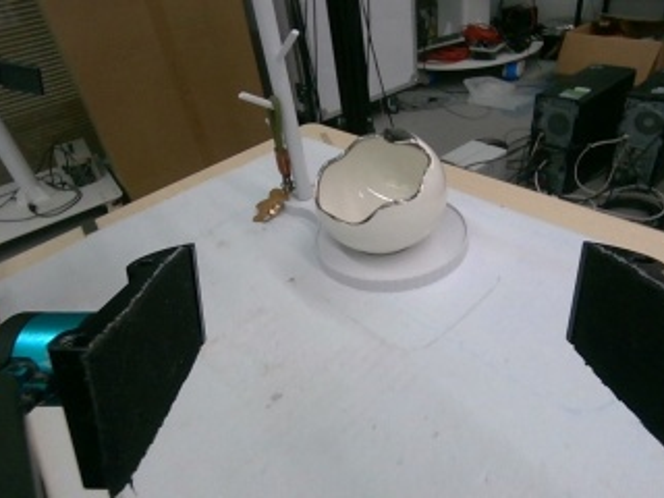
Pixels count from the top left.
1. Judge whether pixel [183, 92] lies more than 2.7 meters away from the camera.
no
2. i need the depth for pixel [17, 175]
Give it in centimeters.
around 201.7 centimeters
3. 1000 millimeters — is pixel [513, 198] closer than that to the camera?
yes
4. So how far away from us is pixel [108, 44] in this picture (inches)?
around 67.8 inches
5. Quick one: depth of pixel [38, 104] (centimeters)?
around 227.0 centimeters
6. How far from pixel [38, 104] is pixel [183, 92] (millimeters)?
around 900 millimeters
